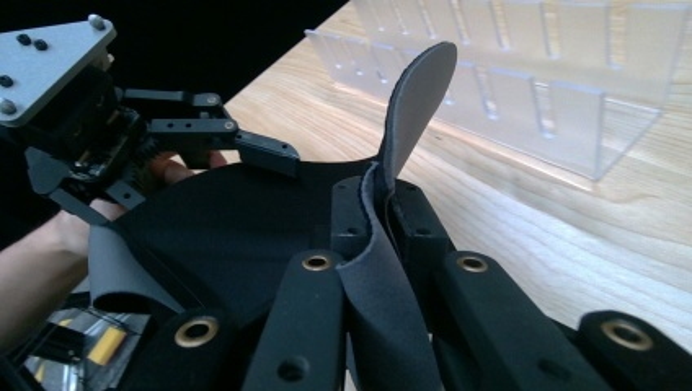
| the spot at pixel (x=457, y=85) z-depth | 9.6 inches |
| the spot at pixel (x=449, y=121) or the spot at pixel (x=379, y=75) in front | The spot at pixel (x=449, y=121) |
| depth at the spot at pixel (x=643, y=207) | 7.4 inches |
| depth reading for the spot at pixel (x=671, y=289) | 6.4 inches |
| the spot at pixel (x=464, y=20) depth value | 11.2 inches |
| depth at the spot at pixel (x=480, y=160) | 10.0 inches |
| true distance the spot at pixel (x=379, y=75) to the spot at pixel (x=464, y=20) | 3.3 inches |
